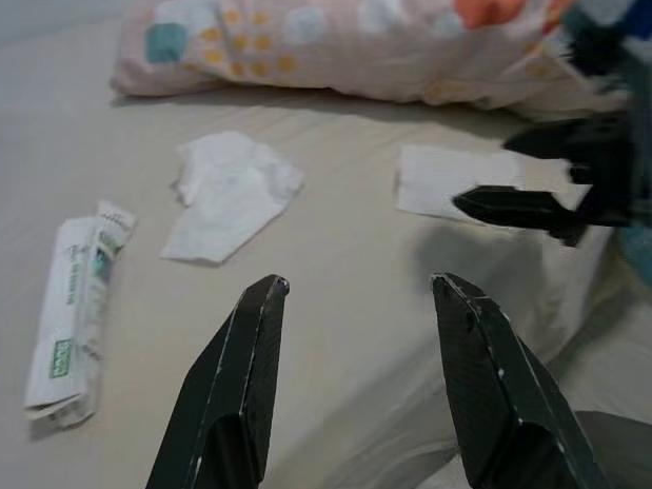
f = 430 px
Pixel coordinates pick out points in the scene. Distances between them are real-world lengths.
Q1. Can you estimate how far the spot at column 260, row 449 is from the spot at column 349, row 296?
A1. Just about 21.6 centimeters.

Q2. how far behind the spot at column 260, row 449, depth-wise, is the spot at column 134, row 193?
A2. Close to 28.4 centimeters.

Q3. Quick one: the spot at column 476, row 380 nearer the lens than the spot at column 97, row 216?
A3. yes

